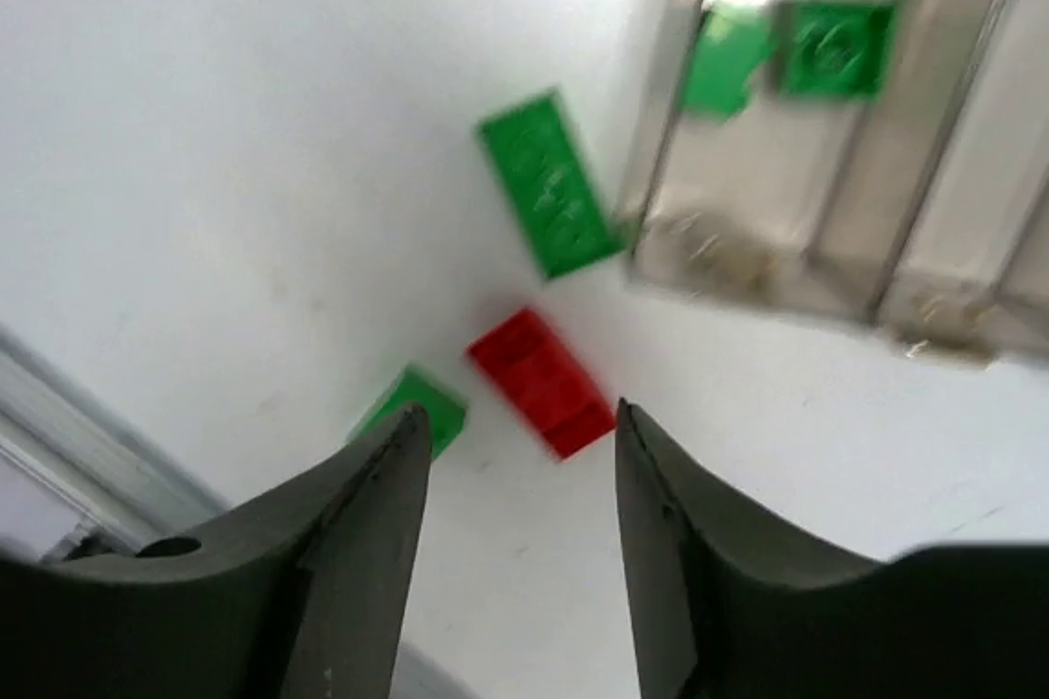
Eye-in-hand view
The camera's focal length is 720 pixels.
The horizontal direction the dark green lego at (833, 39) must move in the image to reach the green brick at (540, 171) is left.
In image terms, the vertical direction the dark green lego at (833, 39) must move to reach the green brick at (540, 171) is down.
